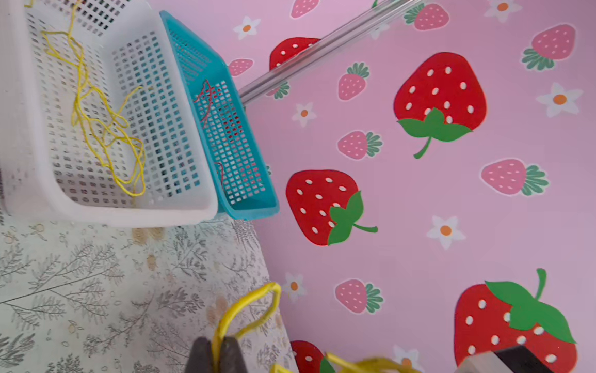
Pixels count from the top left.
Prompt: What's the camera's distance to the spot at pixel x=187, y=65? Answer in centimetres. No need to be exact. Reply in plain English.
Response: The camera is 68 cm from the spot at pixel x=187, y=65.

Prompt: Find the distance between the spot at pixel x=37, y=298 and the camera. Answer in centimetres. No need to be exact. Reply in plain English.
Response: It's roughly 28 cm from the lens.

Prompt: Does the spot at pixel x=569, y=141 appear closer to the camera than the spot at pixel x=41, y=372 in this picture? Return a boolean.
Response: False

Prompt: What is the distance between the spot at pixel x=41, y=372 and the spot at pixel x=251, y=279, measured point to point? Answer in centimetres. No need to be exact. Reply in plain English.
Response: Estimated: 47 cm.

Prompt: How far from the camera would you say the spot at pixel x=237, y=362 is? Answer in centimetres. No need to be exact. Reply in plain English.
Response: Estimated at 8 cm.

Prompt: How far into the scene is the spot at pixel x=19, y=192, counting from the camera? Answer in centimetres. No need to be exact. Reply in plain English.
Response: Close to 24 cm.

Prompt: Depth estimate for the spot at pixel x=251, y=279, please. Answer in centimetres. No need to be exact. Reply in plain English.
Response: About 72 cm.

